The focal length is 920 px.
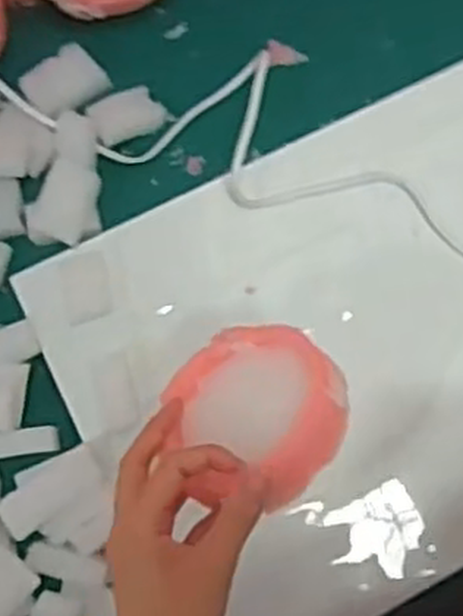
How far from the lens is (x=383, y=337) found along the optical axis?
0.615 m

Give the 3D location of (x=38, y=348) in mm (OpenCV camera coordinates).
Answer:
(-124, 25, 622)

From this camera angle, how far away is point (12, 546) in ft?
1.882

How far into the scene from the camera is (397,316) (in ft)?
2.023

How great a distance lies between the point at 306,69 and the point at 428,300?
0.661 ft

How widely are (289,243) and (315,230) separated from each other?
0.020m

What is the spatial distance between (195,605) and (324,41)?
0.429 m

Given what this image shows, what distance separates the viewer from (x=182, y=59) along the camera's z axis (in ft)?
2.220

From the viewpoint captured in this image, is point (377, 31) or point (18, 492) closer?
point (18, 492)

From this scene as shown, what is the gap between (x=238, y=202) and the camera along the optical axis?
0.623 meters

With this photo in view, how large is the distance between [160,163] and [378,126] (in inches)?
6.15

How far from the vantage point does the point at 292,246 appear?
24.64 inches

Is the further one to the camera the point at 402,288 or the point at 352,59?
the point at 352,59

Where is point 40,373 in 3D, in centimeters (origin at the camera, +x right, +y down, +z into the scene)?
(-12.2, 4.1, 61.7)

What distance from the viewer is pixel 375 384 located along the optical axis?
2.004 ft

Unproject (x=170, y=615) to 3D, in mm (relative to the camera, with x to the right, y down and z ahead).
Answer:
(-25, 132, 418)

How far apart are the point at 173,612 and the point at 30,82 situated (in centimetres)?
39.1

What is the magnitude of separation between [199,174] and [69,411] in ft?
0.607

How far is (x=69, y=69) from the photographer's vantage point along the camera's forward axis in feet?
2.162

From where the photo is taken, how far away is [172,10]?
678 mm
